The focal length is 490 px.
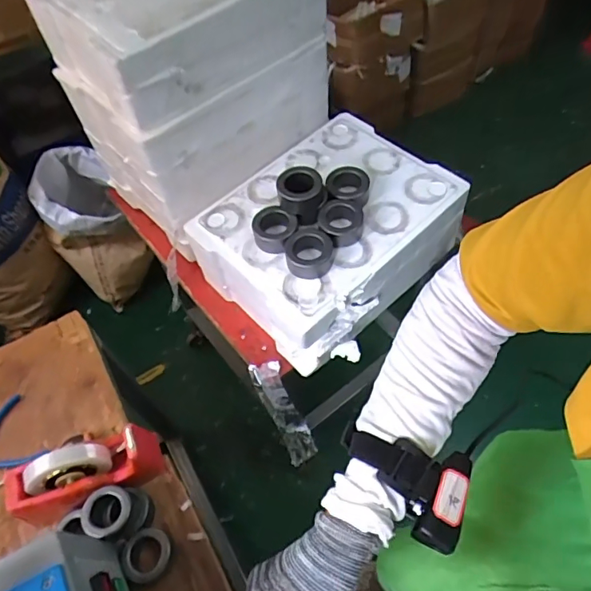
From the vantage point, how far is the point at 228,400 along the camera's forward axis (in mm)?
1399

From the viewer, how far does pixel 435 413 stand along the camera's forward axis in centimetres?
36.9

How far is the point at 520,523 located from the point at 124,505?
512 mm

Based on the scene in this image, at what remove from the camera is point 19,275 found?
59.24 inches

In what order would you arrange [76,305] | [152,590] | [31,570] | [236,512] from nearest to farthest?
[31,570], [152,590], [236,512], [76,305]

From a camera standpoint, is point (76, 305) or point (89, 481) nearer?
point (89, 481)

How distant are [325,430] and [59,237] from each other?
3.297 feet

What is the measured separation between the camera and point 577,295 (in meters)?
0.289

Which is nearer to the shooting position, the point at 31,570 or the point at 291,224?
the point at 31,570

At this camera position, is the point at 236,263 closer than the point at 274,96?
Yes

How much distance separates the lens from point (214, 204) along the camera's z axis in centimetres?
80.1

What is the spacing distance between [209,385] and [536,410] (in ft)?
3.446

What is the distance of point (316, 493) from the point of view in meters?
1.402

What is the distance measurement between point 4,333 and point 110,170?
1026 mm

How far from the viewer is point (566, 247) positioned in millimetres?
277

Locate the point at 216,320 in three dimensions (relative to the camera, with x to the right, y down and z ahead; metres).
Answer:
(-0.139, 0.044, 0.872)

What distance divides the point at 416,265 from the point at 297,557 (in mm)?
588

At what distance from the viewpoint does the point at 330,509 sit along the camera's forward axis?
1.147 feet

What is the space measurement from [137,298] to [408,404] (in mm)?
1462

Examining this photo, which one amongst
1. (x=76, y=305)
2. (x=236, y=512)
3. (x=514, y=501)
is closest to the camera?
(x=514, y=501)

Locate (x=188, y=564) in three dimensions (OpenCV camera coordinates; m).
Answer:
(-0.152, 0.381, 0.701)

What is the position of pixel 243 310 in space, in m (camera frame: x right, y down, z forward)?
(-0.090, 0.026, 0.865)

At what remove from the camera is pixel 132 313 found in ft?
5.545
